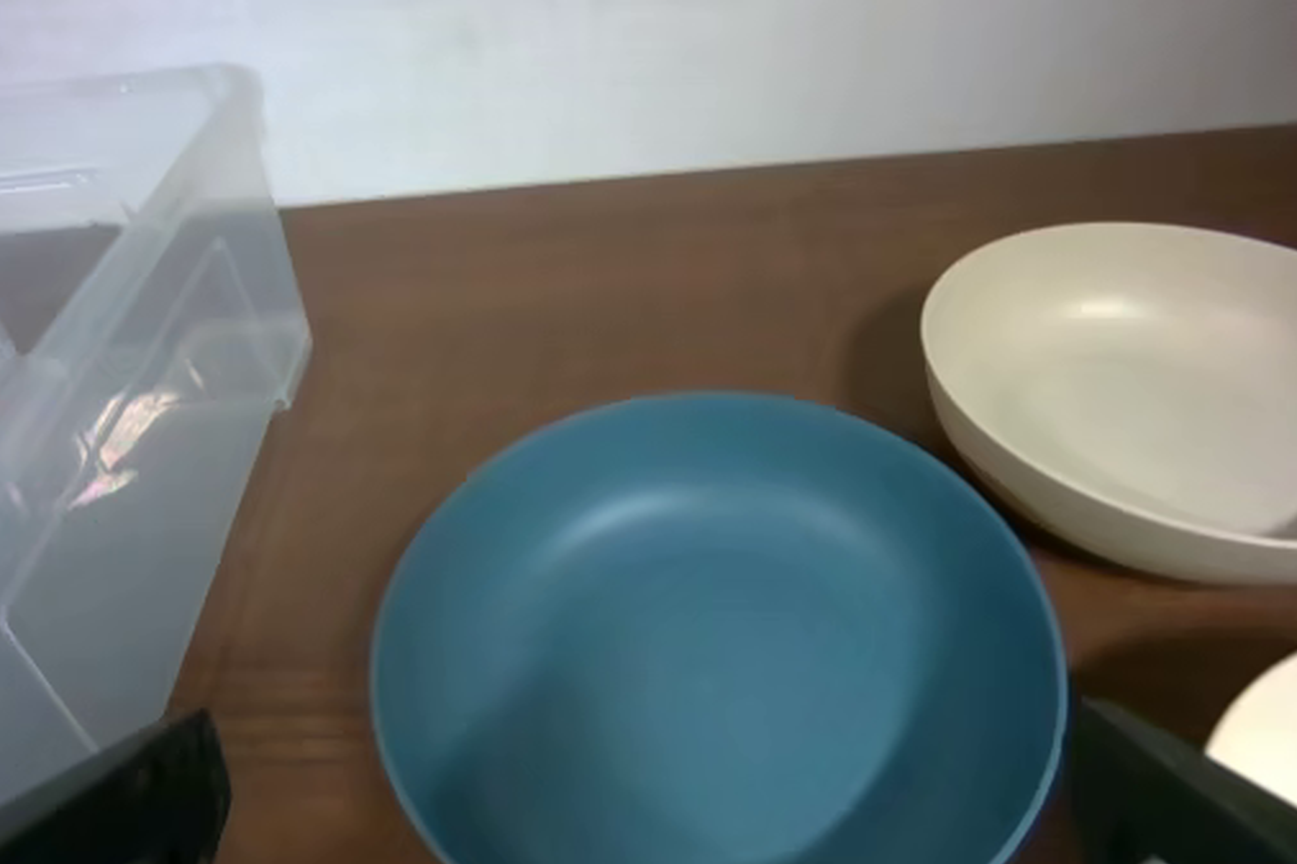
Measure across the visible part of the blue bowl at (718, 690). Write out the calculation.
True span ~ 19.8 cm
Edges: (375, 653), (1059, 653)
Span in pixels = 1059 - 375 = 684 px
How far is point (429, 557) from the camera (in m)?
0.283
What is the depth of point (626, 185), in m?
0.568
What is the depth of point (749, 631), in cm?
29.5
